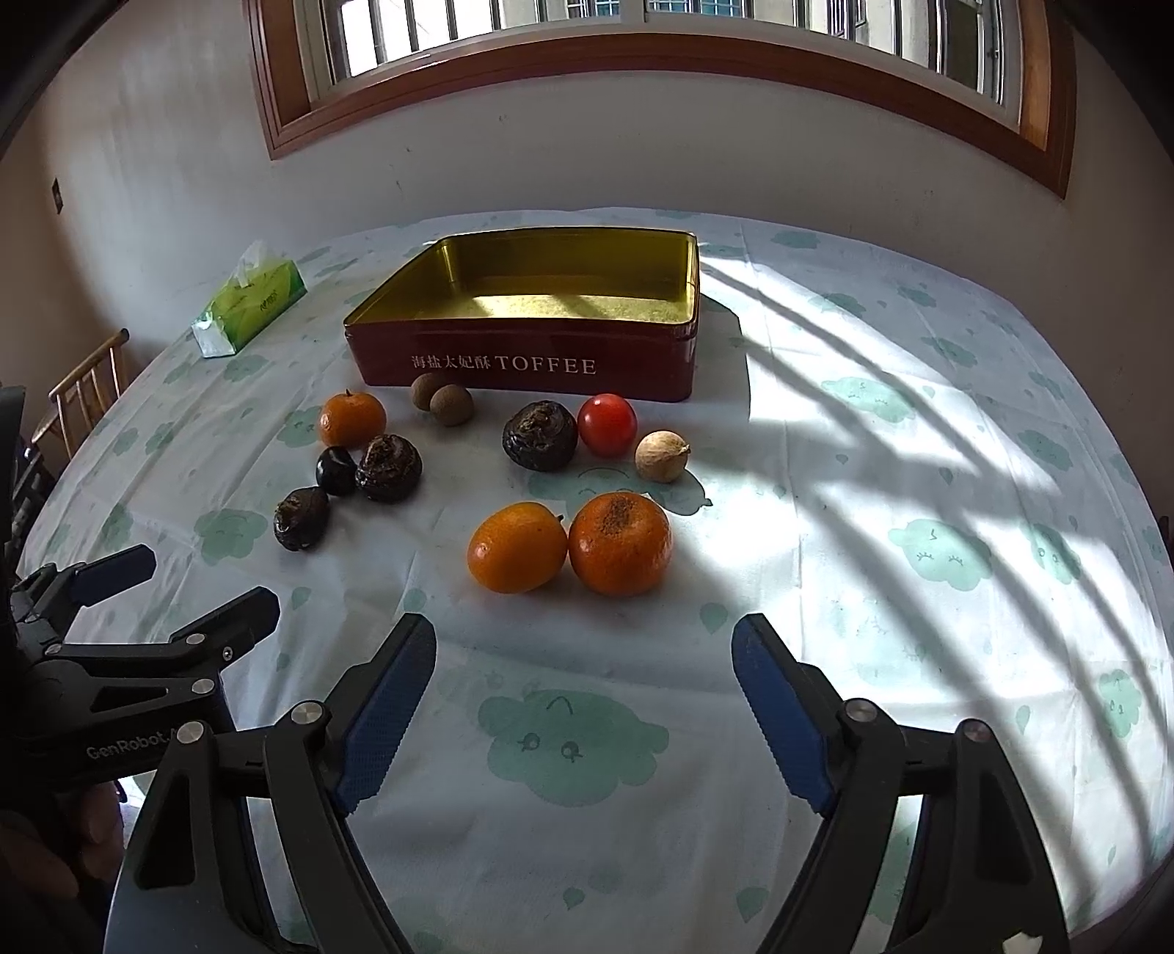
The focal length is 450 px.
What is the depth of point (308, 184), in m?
0.651
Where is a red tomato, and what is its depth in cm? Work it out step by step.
Location: (605, 419)
Edges: (585, 402), (629, 446)
Apparent size = √((629 - 585)² + (446 - 402)²) = 62 px
Actual size ≈ 3.1 cm
Depth = focal length · actual size / apparent size = 450 · 3.1 / 62 = 22.5 cm
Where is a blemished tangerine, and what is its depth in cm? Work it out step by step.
Location: (621, 538)
Edges: (620, 492), (620, 596)
Apparent size = 596 - 492 = 104 px
Actual size ≈ 4.0 cm
Depth = focal length · actual size / apparent size = 450 · 4.0 / 104 = 17.3 cm
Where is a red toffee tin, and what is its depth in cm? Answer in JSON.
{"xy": [580, 293], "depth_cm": 35.5}
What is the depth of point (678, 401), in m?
0.256
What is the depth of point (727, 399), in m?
0.257
